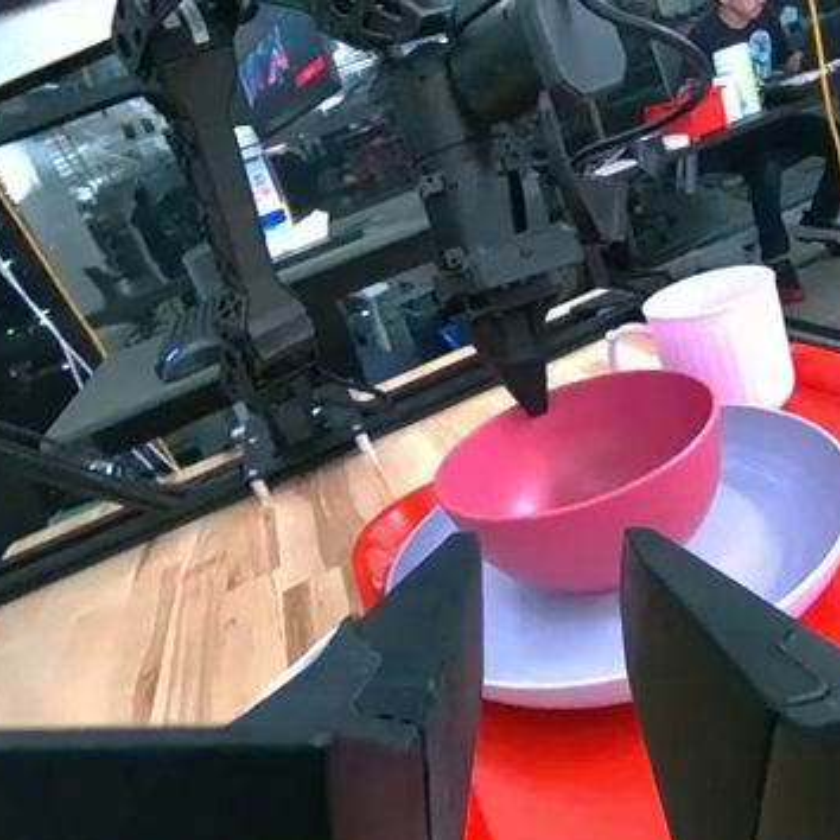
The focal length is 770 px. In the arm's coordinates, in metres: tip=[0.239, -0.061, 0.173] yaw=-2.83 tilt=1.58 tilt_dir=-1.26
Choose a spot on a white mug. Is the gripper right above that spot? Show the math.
White mug: at (722, 333)
Going straight down, the gripper lands: below the picture
Offset right in the picture ~ 0.118 m
Offset up in the picture ~ 0.384 m
Picture right, in the arm's axes = (cos(yaw), sin(yaw)) = (cos(-2.83), sin(-2.83)) = (-0.952, -0.307)
Picture up, in the arm's axes = (-sin(yaw), cos(yaw)) = (0.307, -0.952)
Move = offset right * picture right + offset up * picture up = 0.118 * (-0.952, -0.307) + 0.384 * (0.307, -0.952) = (0.006, -0.402) m
Goal = tip + move = (0.239, -0.061) + (0.006, -0.402) = (0.245, -0.463) m
Distance to move = sqrt(0.006**2 + (-0.402)**2) = 0.402 m
Lined up (within 0.02 m)? 0.402 >= 0.02, so no
